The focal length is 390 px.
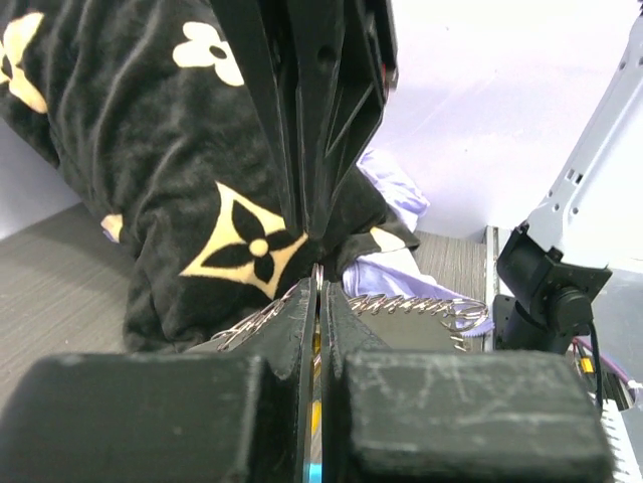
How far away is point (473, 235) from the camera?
0.728m

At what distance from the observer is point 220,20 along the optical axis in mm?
154

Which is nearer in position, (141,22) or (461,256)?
(141,22)

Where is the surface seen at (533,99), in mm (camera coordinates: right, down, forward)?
(321, -217, 589)

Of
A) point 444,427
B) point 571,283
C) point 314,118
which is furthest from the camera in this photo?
point 571,283

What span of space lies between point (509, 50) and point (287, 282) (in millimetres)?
464

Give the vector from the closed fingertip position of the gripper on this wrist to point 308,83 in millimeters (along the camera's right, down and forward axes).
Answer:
(-3, -82, 11)

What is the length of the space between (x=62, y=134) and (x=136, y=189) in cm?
12.8

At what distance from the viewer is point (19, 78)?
0.466 meters

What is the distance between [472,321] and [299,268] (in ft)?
0.724

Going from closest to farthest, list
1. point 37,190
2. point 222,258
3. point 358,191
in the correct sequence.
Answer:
point 222,258 < point 358,191 < point 37,190

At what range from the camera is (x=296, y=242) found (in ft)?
1.535

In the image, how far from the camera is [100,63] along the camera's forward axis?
445mm

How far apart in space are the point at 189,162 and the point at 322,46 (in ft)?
1.023

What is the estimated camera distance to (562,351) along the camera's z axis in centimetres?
39.9

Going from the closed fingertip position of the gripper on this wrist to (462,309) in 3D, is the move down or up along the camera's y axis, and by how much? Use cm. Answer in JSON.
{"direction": "down", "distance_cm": 6.4}

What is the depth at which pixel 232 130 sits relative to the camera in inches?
17.74

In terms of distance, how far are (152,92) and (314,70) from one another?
0.359m

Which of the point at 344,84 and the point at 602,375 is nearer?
the point at 344,84

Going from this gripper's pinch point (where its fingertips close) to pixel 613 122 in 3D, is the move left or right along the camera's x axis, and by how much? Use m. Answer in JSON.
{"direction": "right", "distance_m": 0.218}

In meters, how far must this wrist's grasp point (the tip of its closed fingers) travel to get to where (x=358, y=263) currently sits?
0.388

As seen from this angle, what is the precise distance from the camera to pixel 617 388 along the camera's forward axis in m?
0.409

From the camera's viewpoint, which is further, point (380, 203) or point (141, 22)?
point (380, 203)

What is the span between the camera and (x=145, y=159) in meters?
0.440

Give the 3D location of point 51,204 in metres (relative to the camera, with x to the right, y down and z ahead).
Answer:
(-0.467, -0.066, 0.674)

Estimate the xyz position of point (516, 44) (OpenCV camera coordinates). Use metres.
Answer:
(0.282, -0.286, 0.563)

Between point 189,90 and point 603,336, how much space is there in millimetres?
573
